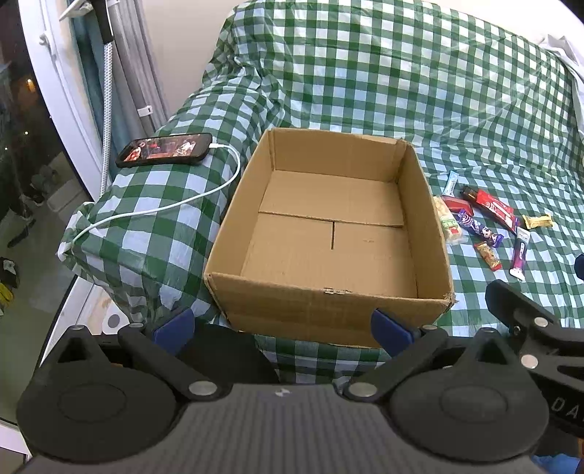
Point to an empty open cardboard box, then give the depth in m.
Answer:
[330,233], 0.453 m

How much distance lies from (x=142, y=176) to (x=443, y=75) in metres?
0.807

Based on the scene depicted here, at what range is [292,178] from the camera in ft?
1.806

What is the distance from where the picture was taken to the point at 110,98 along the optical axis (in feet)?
1.860

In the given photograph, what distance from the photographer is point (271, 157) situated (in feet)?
1.785

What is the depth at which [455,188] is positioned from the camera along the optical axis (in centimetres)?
55.6

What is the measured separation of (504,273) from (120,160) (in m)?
0.722

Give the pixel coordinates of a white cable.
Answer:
[189,199]

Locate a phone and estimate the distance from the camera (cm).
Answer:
(166, 150), 38.7 cm

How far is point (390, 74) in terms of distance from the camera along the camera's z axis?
0.613 meters

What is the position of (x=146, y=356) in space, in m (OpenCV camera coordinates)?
(-0.042, 0.035, 0.070)

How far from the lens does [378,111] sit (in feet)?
2.233

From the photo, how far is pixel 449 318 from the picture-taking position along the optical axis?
1.177 feet

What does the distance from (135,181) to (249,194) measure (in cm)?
18.1

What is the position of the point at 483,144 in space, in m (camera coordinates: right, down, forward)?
(0.623, -0.307, 0.635)

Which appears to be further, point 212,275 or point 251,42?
point 251,42

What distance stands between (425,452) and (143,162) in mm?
450

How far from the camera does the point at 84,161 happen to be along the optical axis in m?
0.841

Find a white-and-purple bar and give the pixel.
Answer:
(519, 253)

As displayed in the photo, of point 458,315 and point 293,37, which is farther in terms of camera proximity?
point 293,37
